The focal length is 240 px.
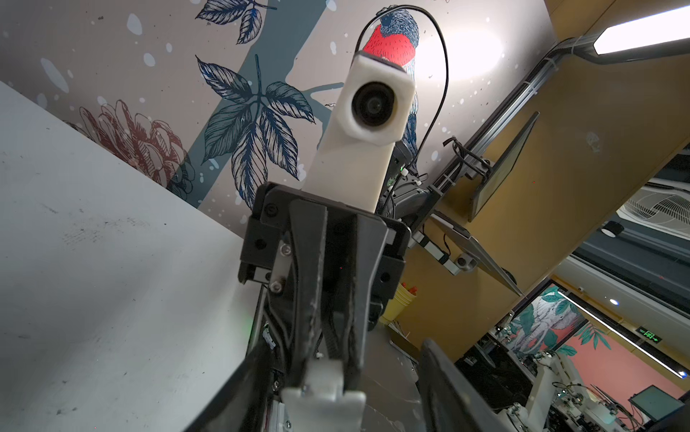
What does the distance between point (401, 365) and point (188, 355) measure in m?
0.579

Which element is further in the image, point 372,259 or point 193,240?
point 193,240

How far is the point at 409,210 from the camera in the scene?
415 millimetres

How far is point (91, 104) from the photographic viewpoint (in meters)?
0.544

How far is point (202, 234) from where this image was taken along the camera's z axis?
537 mm

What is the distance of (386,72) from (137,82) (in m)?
0.675

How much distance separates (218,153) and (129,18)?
291 mm

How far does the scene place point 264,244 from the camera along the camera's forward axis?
0.154 meters

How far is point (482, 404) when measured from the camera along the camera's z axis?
0.213ft

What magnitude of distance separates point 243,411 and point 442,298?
1.035m

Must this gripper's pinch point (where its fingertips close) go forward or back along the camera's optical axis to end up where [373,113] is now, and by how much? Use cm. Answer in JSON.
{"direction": "forward", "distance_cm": 3.0}

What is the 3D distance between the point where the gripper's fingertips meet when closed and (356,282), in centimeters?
2.5

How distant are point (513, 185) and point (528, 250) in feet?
0.867

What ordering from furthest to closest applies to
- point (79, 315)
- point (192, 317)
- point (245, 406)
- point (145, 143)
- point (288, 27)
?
1. point (145, 143)
2. point (288, 27)
3. point (192, 317)
4. point (79, 315)
5. point (245, 406)

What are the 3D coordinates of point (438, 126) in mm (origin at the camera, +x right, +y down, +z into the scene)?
(267, -221, 681)

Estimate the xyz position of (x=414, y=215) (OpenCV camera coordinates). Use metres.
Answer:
(0.136, 0.007, 0.463)

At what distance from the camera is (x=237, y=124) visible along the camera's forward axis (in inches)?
23.50

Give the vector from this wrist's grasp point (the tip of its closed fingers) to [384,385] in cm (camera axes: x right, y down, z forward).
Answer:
(9.8, 33.7, 48.4)

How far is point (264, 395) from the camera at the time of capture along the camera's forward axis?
72 mm

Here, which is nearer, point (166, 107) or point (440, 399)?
point (440, 399)

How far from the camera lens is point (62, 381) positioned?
0.233 m

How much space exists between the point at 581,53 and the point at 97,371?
40.39 inches

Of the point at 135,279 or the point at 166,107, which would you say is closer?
the point at 135,279

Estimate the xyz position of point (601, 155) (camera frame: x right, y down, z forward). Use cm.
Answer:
(90.0, -18.0, 84.4)

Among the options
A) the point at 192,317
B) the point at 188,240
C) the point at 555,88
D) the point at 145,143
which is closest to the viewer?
the point at 192,317

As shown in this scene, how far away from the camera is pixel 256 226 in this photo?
0.489ft

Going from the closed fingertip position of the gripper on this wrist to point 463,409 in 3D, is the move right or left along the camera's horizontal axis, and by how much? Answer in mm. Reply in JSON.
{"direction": "right", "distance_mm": 31}
